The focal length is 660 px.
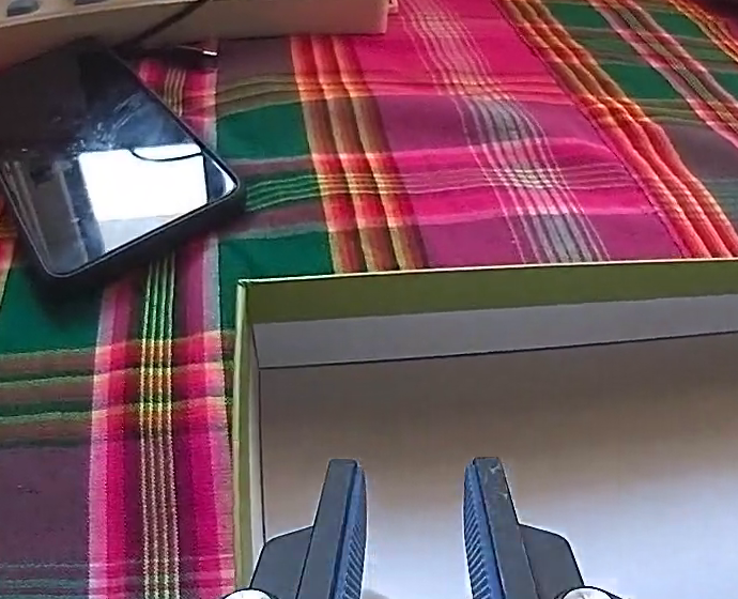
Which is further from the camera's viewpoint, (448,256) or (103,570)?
(448,256)

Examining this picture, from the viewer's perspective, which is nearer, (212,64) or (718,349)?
(718,349)

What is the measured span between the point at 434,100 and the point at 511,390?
14.7cm

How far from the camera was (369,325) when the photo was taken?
0.559 ft

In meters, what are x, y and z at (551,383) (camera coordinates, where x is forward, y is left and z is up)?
(0.180, -0.051, -0.024)

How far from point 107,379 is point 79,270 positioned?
0.128ft

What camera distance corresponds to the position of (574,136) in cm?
26.3

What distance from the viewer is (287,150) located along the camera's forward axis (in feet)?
0.810

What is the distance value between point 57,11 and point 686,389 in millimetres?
327

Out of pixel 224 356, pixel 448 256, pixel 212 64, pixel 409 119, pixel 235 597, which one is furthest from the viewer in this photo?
pixel 212 64

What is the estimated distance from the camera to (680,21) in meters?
0.376

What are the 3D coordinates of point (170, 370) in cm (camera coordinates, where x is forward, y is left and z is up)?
(18.0, 5.6, -2.0)

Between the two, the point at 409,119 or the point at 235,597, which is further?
the point at 409,119

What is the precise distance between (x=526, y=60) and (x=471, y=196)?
0.411ft

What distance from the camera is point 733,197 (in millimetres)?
249

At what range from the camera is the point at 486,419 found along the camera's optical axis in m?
0.172

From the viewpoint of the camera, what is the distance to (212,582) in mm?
142

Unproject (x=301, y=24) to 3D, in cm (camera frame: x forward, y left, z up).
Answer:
(30.8, 3.5, 13.7)

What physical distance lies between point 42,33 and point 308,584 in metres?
0.312

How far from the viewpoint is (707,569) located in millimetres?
144

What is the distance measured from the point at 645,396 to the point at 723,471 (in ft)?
0.106

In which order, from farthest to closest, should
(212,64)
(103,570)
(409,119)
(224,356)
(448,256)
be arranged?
(212,64) > (409,119) > (448,256) > (224,356) > (103,570)

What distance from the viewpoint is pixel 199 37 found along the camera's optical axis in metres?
0.305
